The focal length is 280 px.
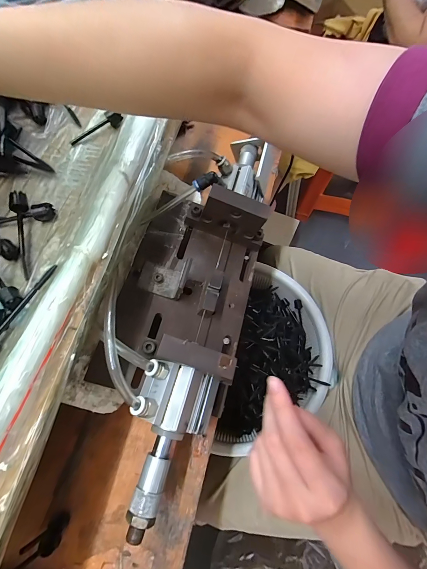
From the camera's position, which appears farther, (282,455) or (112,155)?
(112,155)

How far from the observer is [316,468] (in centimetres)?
19.0

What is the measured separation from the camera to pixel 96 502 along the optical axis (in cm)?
28.3

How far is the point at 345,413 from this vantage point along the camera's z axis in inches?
17.59

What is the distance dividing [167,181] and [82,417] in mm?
315

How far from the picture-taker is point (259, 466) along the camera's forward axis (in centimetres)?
22.0

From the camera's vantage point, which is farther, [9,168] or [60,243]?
[9,168]

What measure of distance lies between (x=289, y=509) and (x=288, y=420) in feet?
0.205

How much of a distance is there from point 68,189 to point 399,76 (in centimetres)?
27.8

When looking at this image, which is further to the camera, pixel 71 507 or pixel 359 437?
pixel 359 437

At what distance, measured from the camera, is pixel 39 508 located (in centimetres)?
27.7

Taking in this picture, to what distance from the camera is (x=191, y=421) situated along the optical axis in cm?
24.4

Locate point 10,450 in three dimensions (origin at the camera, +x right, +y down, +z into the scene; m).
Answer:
(-0.133, 0.109, 0.181)

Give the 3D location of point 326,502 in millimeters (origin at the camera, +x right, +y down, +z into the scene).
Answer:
(77, 148, 188)

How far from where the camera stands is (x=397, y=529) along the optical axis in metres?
0.383

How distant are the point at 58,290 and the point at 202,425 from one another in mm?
172

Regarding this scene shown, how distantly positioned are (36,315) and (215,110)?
20.2 cm

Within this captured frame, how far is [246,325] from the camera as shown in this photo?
0.508m

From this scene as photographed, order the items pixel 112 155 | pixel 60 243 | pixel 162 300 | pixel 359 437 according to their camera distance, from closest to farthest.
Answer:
pixel 60 243 → pixel 112 155 → pixel 162 300 → pixel 359 437

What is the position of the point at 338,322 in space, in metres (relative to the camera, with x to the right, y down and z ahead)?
(0.241, 0.072, 0.532)

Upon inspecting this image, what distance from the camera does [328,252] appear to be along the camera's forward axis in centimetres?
104.3

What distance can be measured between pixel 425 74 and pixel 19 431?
1.053 ft

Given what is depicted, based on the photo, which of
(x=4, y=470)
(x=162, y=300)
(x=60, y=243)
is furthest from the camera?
(x=162, y=300)
